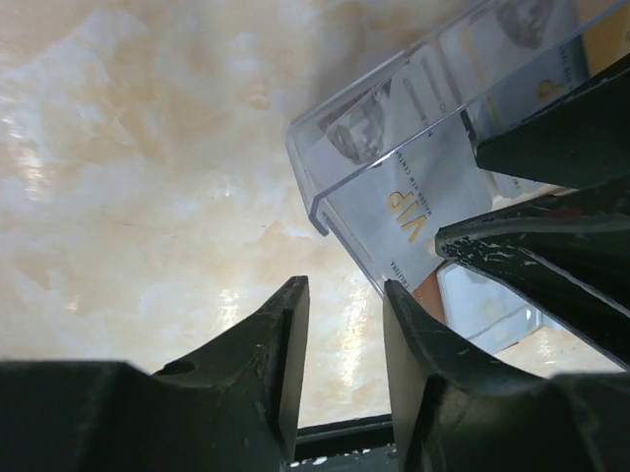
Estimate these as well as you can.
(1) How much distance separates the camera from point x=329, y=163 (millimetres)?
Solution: 155 mm.
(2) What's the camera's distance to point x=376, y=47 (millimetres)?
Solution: 160 mm.
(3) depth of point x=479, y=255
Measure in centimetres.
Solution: 14.7 cm.
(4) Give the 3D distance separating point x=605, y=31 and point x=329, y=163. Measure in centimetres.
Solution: 12.5 cm.
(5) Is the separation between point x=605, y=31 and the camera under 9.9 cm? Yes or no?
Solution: No.
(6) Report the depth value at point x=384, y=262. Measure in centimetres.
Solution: 18.5 cm.
